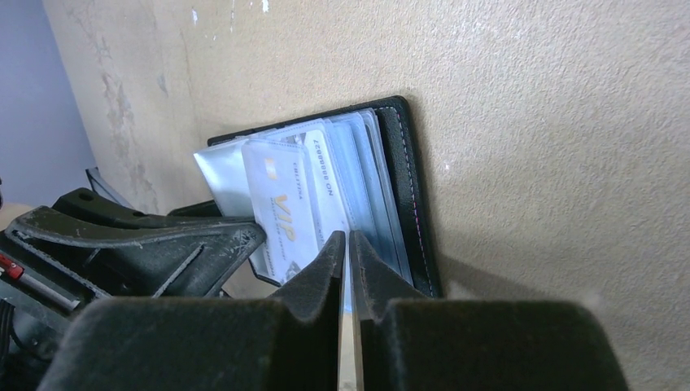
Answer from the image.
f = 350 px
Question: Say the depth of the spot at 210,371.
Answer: about 3.0 centimetres

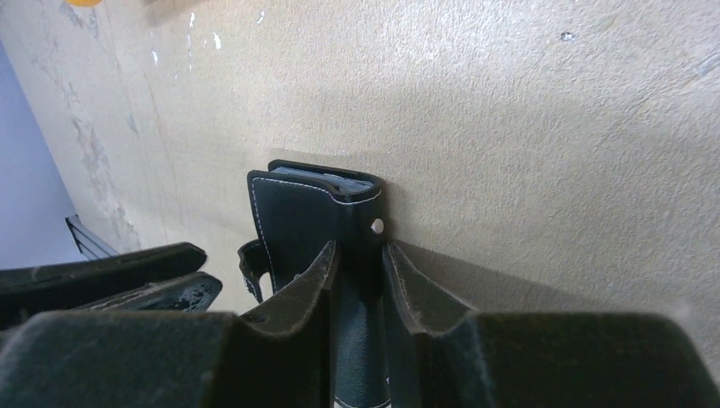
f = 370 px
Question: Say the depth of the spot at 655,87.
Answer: about 8.0 centimetres

